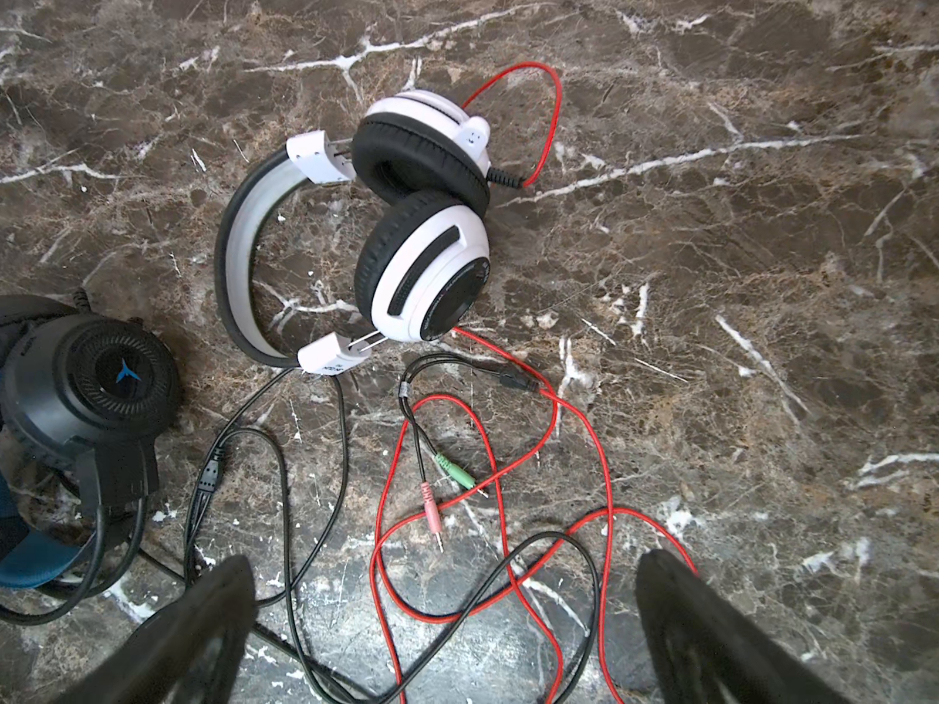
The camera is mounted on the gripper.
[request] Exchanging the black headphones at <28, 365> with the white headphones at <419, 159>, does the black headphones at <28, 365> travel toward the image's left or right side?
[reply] Right.
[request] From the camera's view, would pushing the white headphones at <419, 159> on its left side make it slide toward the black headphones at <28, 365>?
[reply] No.
